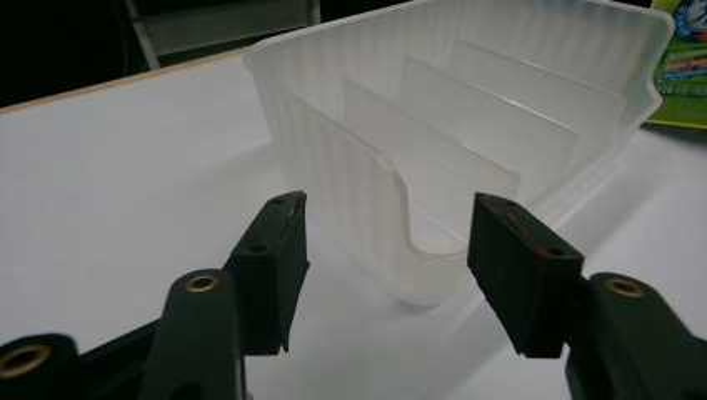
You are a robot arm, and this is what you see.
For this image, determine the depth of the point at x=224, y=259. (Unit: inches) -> ~7.9 in.
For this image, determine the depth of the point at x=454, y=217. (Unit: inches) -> ~8.2 in.
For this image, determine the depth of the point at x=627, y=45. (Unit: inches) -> ~9.5 in.
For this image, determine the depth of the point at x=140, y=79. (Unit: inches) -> ~14.4 in.
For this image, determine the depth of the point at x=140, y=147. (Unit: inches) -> ~10.9 in.
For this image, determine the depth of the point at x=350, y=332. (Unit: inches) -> ~6.7 in.
